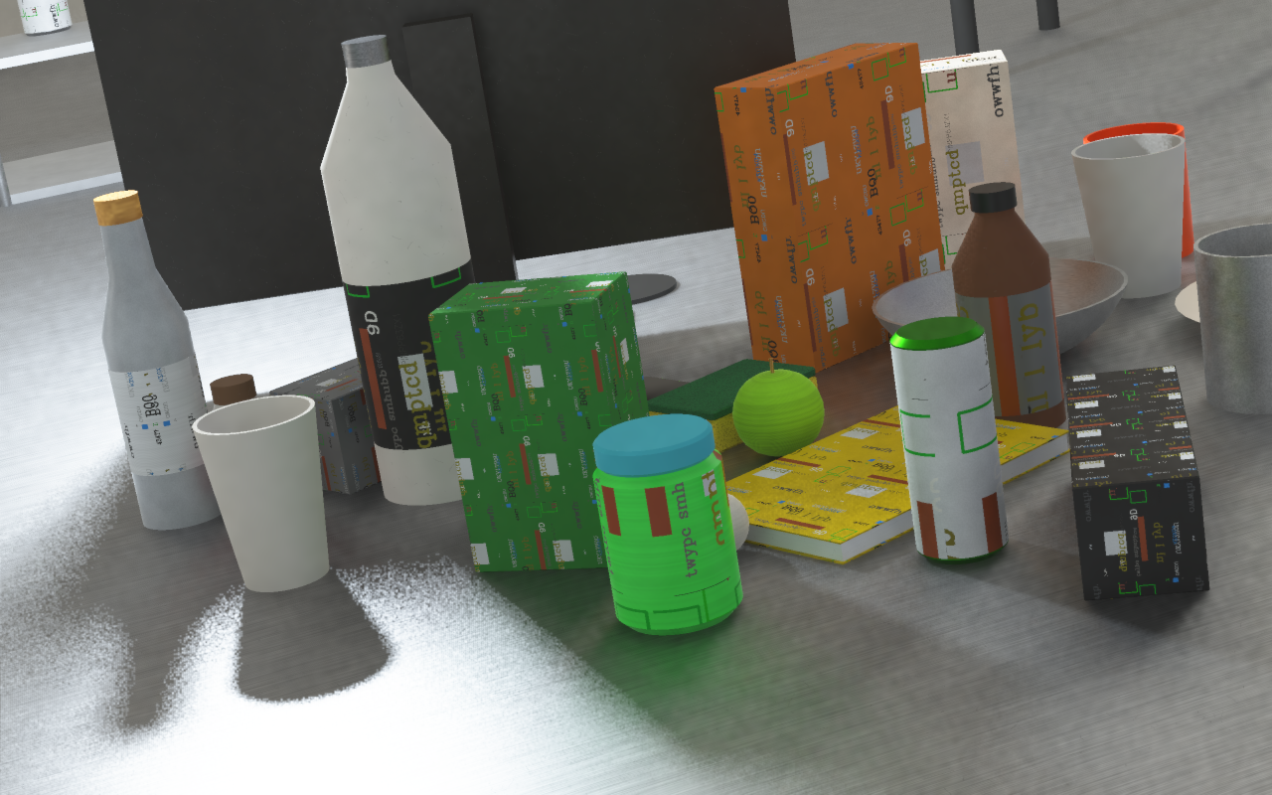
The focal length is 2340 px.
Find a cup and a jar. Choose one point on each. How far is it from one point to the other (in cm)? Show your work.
Cup: pixel (1135, 207), depth: about 177.6 cm
Jar: pixel (666, 524), depth: about 127.2 cm
Offset in the image plane: about 42.1 cm
Depth offset = 177.6 - 127.2 = 50.4 cm
Distance = sqrt(offset in the image plane^2 + depth offset^2) = sqrt(42.1^2 + 50.4^2) = 65.7 cm
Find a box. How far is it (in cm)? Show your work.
Position in the image: (536, 410)
Opposite edges: (525, 280), (571, 568)
Apparent size = sqrt((571 - 525)^2 + (568 - 280)^2) = 292 px
Physical size: about 17.7 cm
Depth = focal length * physical size / apparent size = 2340 * 17.7 / 292 = 141.8 cm
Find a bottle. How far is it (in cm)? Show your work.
Position in the image: (397, 265)
Opposite edges: (362, 37), (452, 501)
Apparent size = sqrt((452 - 362)^2 + (501 - 37)^2) = 473 px
Physical size: about 31.5 cm
Depth = focal length * physical size / apparent size = 2340 * 31.5 / 473 = 155.8 cm
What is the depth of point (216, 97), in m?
1.890
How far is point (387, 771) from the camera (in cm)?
118.2
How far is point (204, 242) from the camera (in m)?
1.924
